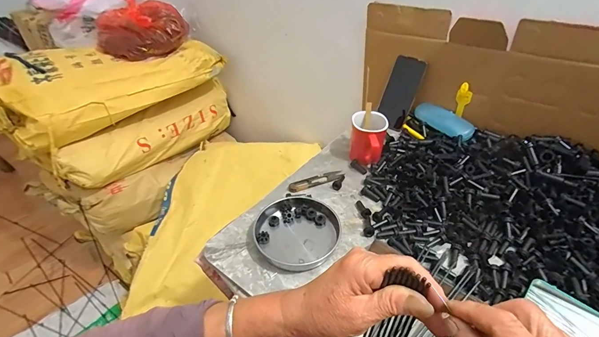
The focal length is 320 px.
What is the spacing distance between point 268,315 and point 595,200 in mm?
625

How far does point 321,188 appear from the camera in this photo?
63.9 centimetres

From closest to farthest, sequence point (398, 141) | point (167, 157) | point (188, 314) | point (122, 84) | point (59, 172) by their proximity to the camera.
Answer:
1. point (188, 314)
2. point (398, 141)
3. point (59, 172)
4. point (122, 84)
5. point (167, 157)

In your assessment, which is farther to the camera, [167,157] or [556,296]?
[167,157]

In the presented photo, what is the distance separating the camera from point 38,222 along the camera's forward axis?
6.335 feet

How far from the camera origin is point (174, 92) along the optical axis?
1103 mm

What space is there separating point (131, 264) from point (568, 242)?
128.3cm

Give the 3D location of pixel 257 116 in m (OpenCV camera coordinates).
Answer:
(-0.225, -0.285, 1.796)

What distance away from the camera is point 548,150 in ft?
1.991

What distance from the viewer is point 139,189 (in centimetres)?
113.9

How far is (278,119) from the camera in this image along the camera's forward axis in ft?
5.948

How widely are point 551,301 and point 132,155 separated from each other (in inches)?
44.72

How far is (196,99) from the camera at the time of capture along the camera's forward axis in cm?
127.7

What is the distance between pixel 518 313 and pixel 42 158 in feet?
4.389

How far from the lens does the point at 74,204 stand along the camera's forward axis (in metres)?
1.099

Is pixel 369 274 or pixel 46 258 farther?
pixel 46 258

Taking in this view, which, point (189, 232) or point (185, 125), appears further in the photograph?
point (185, 125)

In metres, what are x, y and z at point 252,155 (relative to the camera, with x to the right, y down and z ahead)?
(-0.160, -0.044, 1.134)

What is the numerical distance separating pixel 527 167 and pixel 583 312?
29.2cm

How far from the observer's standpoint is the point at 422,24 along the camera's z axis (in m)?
0.733

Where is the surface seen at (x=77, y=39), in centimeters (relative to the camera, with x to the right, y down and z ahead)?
(-82.9, -48.2, 127.1)

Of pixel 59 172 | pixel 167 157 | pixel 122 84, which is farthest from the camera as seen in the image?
pixel 167 157

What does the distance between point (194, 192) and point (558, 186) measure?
100.7 cm
